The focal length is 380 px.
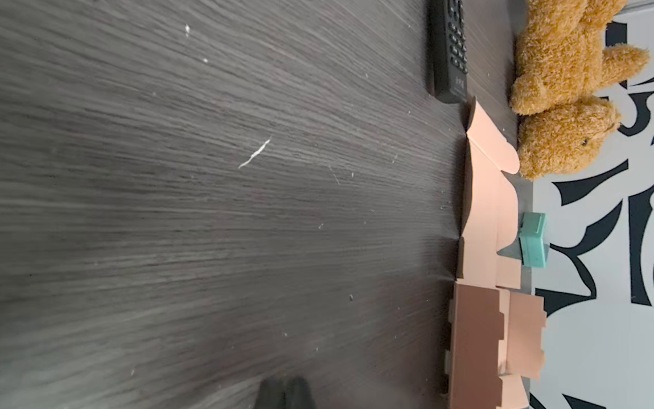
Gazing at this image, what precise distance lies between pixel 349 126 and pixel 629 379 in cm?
72.6

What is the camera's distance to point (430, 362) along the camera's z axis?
35.2 centimetres

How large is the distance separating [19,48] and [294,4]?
13.1 centimetres

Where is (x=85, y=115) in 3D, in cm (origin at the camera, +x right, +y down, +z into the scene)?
(-7.7, -2.7, 11.2)

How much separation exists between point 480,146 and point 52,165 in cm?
43.0

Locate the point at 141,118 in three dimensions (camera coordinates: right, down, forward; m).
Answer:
(-0.066, -0.029, 0.127)

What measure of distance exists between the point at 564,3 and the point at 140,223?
55.0 cm

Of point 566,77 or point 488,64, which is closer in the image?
point 488,64

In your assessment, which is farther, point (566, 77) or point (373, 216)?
point (566, 77)

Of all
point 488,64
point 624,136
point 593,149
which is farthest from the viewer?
point 624,136

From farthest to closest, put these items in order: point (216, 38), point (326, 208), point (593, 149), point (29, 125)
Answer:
point (593, 149) → point (326, 208) → point (216, 38) → point (29, 125)

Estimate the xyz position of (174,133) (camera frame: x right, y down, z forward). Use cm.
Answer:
(-5.8, -2.6, 13.8)

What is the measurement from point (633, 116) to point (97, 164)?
844mm

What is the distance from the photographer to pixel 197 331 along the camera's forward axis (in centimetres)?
15.0

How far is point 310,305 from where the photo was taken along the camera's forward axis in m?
0.210

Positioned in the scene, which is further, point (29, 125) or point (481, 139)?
point (481, 139)

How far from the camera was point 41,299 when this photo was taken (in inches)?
4.12

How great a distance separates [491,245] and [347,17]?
1.182 feet

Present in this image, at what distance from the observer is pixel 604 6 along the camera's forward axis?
539 mm

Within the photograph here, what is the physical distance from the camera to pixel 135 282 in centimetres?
12.8

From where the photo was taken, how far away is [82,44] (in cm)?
11.0

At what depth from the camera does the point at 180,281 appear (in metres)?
0.143

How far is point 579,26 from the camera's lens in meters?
0.552
